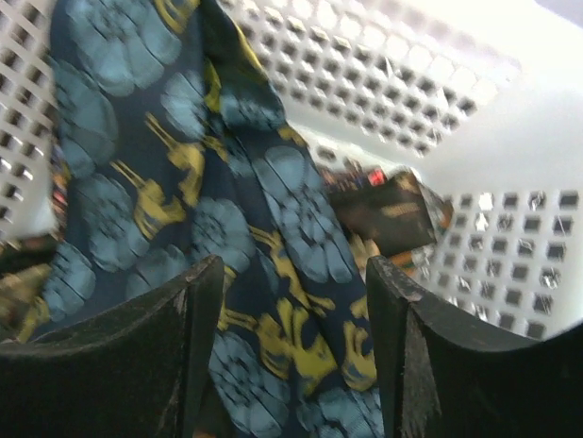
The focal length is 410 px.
Which side edge of the image is the white basket @ x=441, y=81 close to, right or left?
Answer:
right
To drag the fabric @ x=191, y=180 away from the centre of the photo, which way should it be pulled, left or right?
Answer:
left
